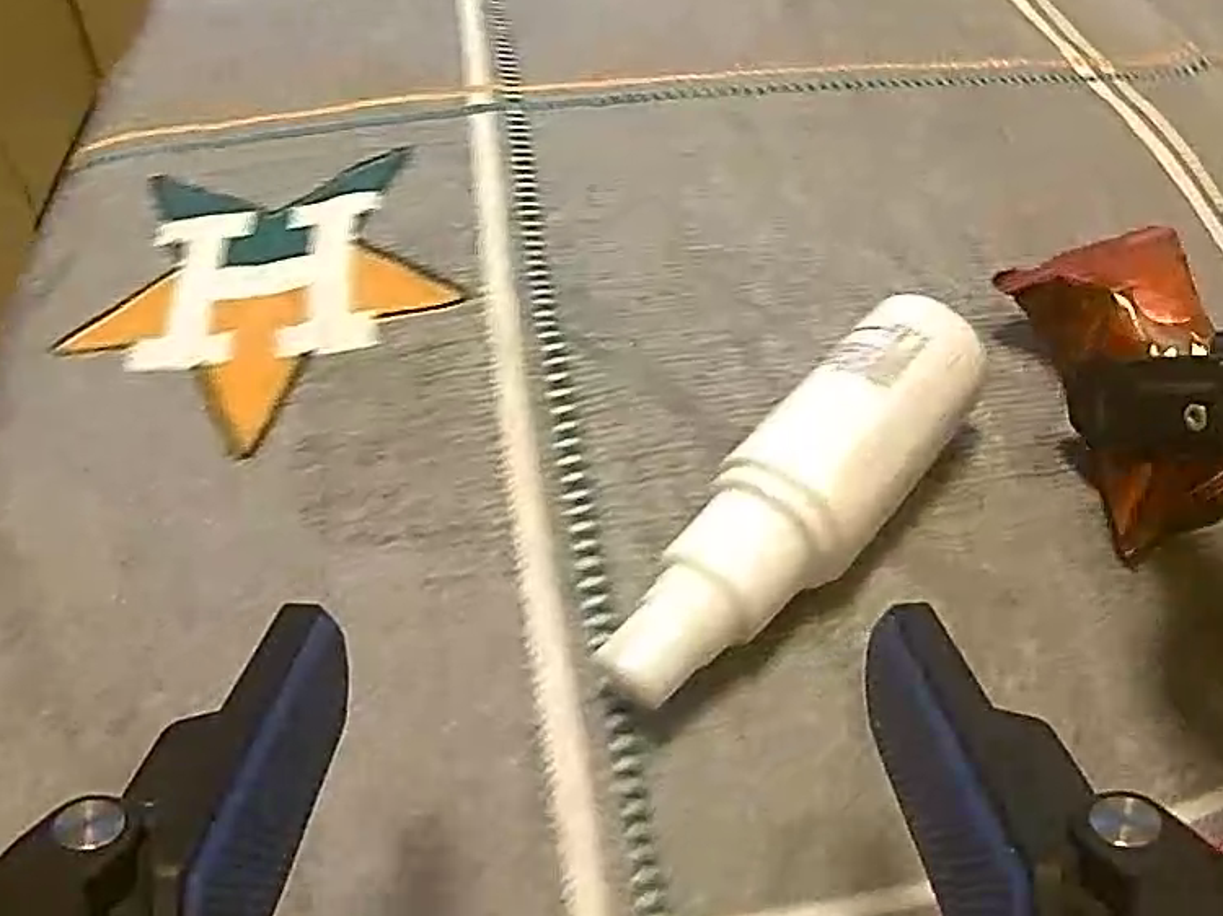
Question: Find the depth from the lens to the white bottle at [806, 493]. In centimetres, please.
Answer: I'd estimate 16.8 cm.

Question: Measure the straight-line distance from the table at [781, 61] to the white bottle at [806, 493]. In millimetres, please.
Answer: It's about 187 mm.

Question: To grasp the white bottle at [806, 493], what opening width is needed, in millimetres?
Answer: 29 mm wide.

